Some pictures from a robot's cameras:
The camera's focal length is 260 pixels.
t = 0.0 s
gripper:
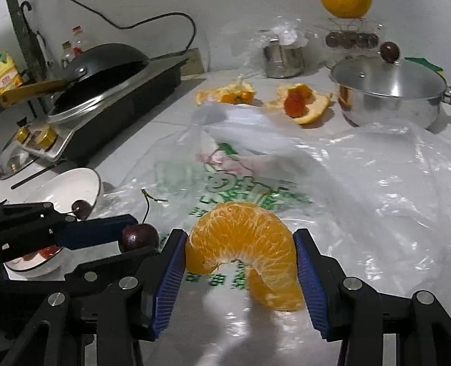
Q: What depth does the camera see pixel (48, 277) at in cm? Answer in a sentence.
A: The depth is 22.8 cm.
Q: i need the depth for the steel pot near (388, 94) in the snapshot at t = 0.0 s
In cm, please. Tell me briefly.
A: Maybe 23.9 cm.
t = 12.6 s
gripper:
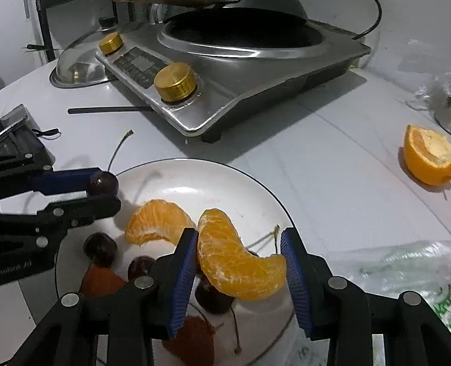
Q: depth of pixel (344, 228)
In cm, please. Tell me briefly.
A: Around 21.8 cm.
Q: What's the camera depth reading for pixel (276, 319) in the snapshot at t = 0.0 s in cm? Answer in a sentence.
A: It's roughly 16.0 cm from the lens.
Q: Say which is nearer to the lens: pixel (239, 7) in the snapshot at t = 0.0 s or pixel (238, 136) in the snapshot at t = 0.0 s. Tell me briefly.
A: Looks like pixel (238, 136) in the snapshot at t = 0.0 s.
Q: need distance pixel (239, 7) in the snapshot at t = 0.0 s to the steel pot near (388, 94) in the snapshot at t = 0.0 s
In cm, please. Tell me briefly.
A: approx 45.5 cm
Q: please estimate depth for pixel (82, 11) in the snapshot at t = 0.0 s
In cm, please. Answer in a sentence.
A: That's 66.7 cm.
